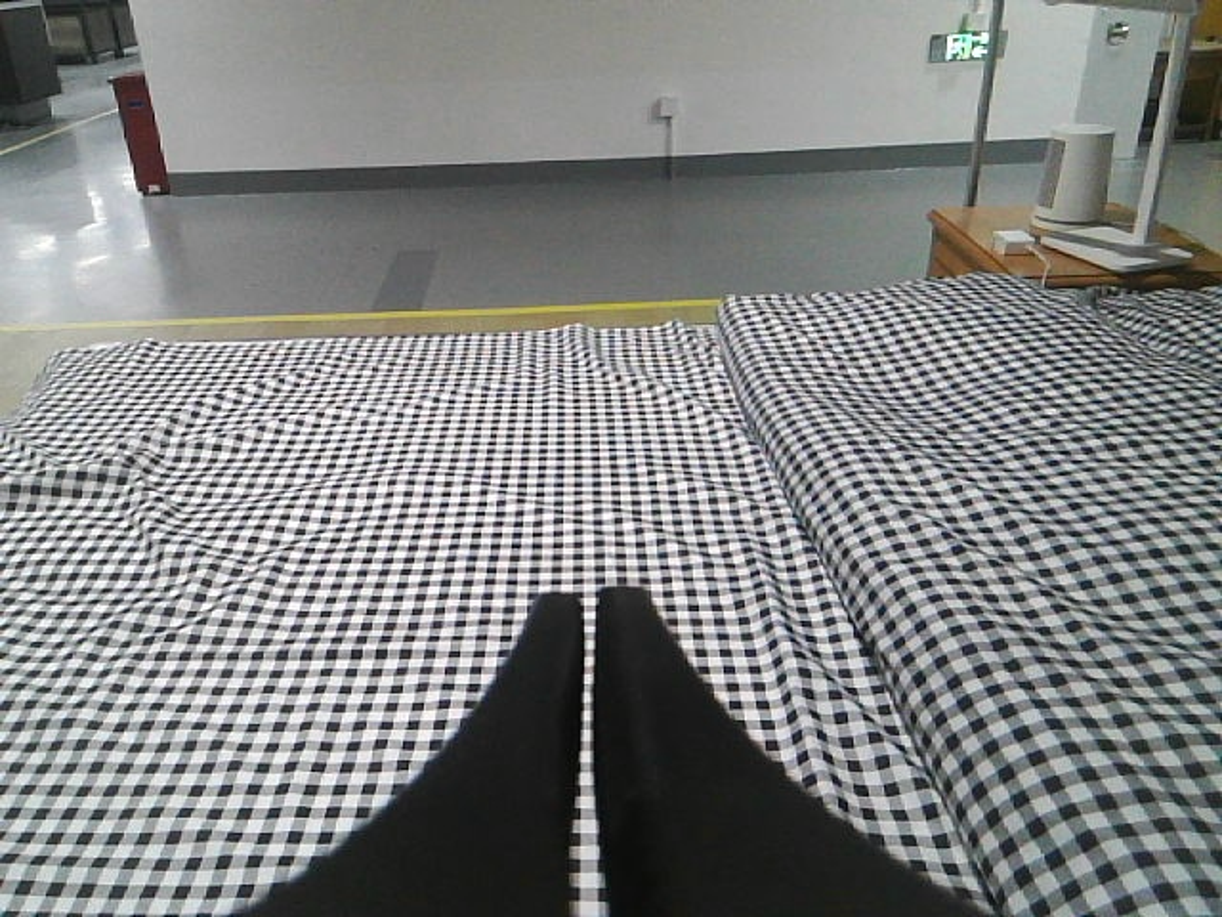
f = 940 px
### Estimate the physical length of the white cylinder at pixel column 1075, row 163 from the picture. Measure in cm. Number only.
18.4

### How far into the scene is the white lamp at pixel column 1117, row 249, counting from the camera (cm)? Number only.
170.1

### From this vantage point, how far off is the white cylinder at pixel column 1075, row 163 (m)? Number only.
1.807

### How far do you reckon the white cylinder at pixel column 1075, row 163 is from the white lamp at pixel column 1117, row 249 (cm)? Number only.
21.2

